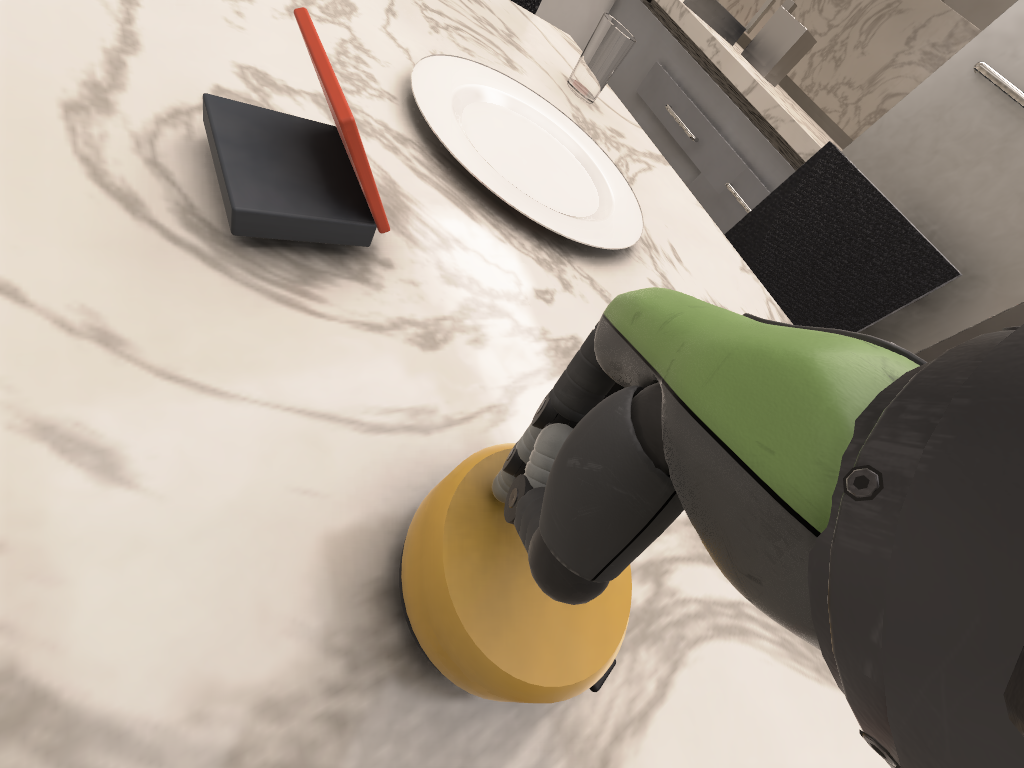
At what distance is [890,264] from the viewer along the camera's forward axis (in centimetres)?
109.5

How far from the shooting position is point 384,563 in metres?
0.20

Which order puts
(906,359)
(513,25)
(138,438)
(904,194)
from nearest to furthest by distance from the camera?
(906,359)
(138,438)
(513,25)
(904,194)

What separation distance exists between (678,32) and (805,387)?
286.2 cm

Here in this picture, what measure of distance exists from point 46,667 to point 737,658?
0.34 meters

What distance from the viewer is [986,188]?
1.30 meters

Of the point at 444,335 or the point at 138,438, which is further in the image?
the point at 444,335

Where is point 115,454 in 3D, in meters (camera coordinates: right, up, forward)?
(-0.160, -0.028, 0.170)

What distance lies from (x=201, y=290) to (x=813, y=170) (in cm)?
151.6

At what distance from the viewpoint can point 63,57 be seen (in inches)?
10.00

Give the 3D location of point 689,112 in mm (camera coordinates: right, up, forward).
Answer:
(787, 1203, 1865)

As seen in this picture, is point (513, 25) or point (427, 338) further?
point (513, 25)

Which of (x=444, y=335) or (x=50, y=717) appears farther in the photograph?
(x=444, y=335)

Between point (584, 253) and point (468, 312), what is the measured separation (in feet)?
0.67

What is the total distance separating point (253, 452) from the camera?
196 millimetres

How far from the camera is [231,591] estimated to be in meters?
0.17

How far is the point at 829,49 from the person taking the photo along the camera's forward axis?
7.674 ft

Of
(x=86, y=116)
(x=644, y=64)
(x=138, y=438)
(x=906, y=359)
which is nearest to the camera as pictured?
(x=906, y=359)

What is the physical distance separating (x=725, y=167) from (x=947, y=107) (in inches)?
25.77

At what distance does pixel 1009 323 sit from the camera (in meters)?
2.31

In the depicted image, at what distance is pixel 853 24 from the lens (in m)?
2.25

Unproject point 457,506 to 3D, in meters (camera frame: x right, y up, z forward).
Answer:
(-0.022, -0.050, 0.172)

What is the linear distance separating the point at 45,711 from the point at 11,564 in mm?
48
